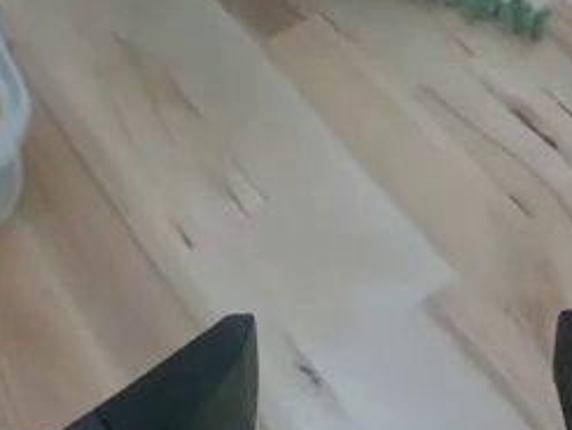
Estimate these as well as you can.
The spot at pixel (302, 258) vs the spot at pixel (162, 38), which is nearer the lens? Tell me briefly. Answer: The spot at pixel (302, 258) is closer.
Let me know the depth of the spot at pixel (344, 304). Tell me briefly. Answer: 11.7 inches, roughly.
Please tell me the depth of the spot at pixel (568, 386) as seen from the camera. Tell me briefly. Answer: Approximately 3.9 inches.
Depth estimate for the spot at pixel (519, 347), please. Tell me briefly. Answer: About 11.3 inches from the camera.
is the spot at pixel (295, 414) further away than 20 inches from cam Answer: no
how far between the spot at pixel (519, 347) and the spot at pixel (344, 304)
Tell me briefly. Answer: Best guess: 2.7 inches.
